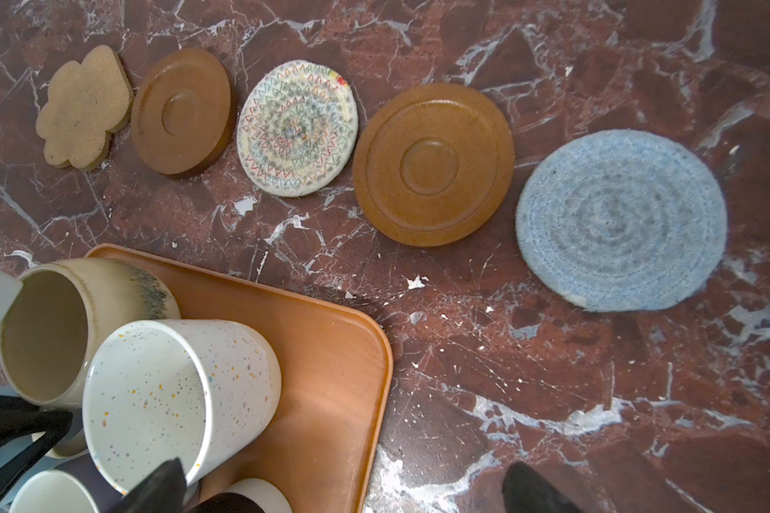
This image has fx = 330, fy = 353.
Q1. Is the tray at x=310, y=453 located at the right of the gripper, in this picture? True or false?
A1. false

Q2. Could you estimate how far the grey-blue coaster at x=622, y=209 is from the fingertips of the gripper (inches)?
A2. 8.8 in

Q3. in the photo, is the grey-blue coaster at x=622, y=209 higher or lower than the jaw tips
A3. higher

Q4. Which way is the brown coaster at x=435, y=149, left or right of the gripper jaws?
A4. right

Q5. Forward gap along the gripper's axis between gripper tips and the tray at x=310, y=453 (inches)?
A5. 4.2 in

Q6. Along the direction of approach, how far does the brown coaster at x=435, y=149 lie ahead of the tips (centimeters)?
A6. 18.6 cm

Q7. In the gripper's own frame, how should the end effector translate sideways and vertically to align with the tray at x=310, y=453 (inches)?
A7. left by 0.7 in, then down by 4.9 in

